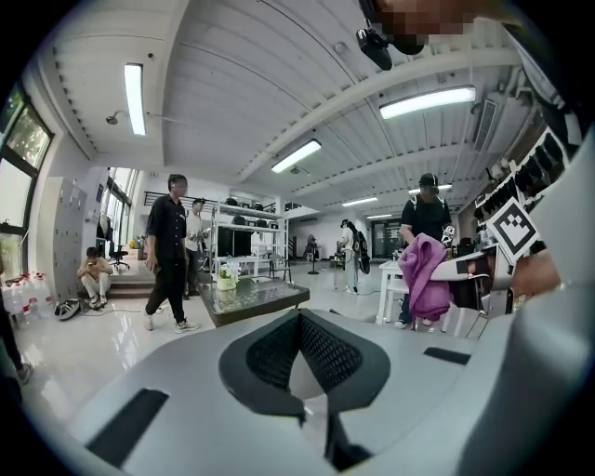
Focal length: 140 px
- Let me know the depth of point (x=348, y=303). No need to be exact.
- 2.3 meters.
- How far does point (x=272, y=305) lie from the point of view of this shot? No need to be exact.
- 0.7 meters.
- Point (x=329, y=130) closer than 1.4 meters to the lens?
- No.
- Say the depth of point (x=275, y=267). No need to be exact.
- 3.5 meters.
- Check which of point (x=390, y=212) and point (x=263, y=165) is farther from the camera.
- Point (x=390, y=212).
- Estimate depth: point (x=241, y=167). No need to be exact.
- 3.2 meters.
